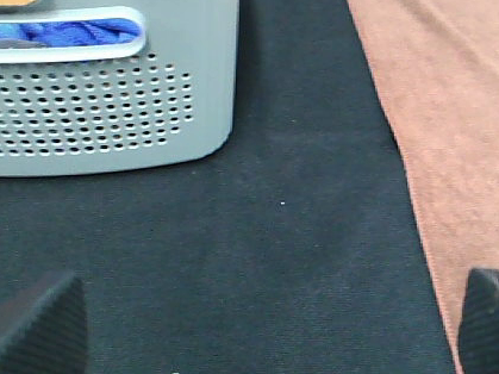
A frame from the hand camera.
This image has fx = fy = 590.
How far should I advance the hand so its fingertips are level with the grey perforated basket located at column 147, row 103? (Unit: cm)
28 centimeters
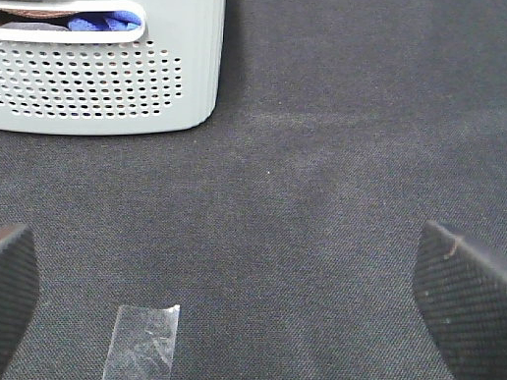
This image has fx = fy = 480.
How far should I advance the hand so its fingertips are level with the grey perforated basket located at column 146, row 79? (Unit: cm)
29 centimeters
